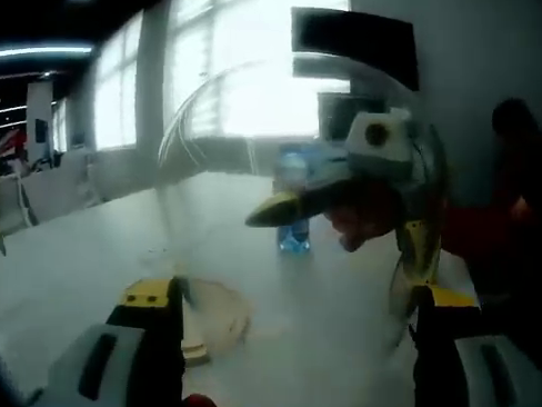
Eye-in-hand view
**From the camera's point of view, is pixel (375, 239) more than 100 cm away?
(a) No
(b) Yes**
a

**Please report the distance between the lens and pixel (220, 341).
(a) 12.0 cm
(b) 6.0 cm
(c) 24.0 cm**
c

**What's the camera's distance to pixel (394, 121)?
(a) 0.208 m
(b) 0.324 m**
a

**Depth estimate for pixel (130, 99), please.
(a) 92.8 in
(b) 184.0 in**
a

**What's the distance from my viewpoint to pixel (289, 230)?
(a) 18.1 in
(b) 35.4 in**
a

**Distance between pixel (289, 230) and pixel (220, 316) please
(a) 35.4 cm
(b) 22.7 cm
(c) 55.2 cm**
b

